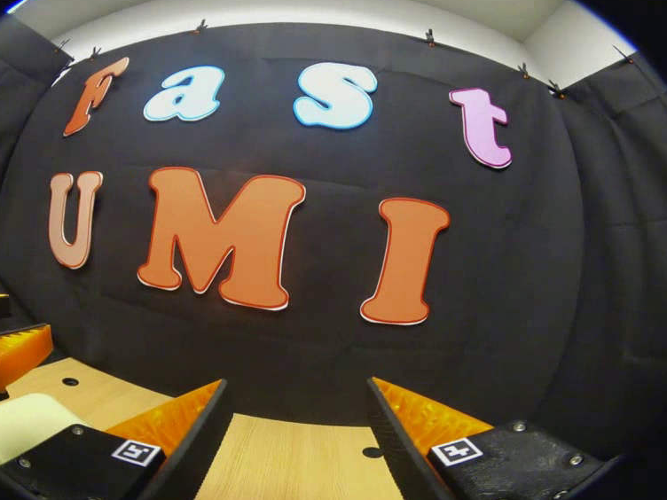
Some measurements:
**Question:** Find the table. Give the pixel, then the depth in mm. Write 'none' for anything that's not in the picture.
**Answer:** [293, 471], 408 millimeters

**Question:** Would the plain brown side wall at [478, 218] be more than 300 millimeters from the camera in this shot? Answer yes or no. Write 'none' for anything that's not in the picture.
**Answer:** none

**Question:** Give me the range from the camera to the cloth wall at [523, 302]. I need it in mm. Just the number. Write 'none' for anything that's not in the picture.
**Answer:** 583

